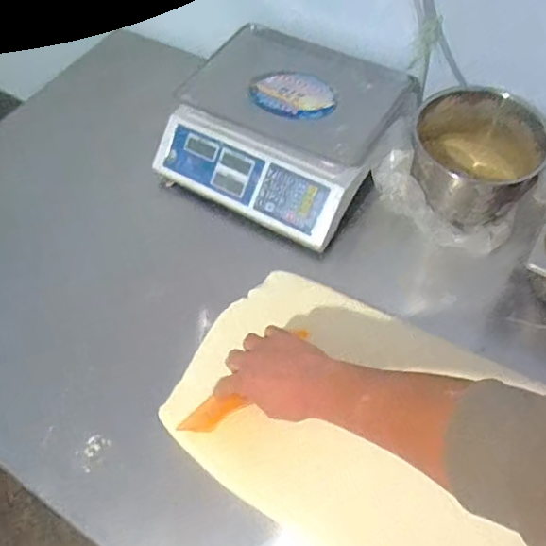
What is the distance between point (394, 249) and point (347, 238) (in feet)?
0.25

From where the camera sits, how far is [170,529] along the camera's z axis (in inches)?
26.40

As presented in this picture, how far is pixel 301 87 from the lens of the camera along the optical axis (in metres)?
0.91

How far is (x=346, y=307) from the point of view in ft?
2.55

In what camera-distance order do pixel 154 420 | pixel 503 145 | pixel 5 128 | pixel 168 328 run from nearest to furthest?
pixel 154 420 → pixel 168 328 → pixel 503 145 → pixel 5 128

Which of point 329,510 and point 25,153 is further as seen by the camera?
point 25,153

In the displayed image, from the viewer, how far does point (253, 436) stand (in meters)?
0.69

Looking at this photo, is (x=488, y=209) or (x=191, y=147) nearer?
(x=488, y=209)

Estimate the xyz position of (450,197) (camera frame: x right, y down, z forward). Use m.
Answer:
(0.267, -0.113, 0.825)

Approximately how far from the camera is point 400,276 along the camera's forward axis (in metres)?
0.84

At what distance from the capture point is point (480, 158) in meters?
0.92

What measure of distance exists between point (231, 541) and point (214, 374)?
205mm

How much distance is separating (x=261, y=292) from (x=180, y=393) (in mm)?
184

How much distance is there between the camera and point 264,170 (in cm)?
85.9

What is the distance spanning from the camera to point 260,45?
98.0cm

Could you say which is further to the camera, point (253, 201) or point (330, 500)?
point (253, 201)

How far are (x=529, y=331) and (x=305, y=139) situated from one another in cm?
43.5

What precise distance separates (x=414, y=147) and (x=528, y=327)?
30.9 centimetres

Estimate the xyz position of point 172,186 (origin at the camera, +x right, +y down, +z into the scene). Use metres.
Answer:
(-0.175, -0.150, 0.952)

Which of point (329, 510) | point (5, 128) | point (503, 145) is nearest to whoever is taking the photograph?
point (329, 510)

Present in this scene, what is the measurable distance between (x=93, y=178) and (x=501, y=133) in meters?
0.74

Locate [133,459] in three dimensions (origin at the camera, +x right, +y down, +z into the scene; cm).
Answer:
(-18.0, 24.2, 71.0)

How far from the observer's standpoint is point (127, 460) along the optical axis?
0.71 m
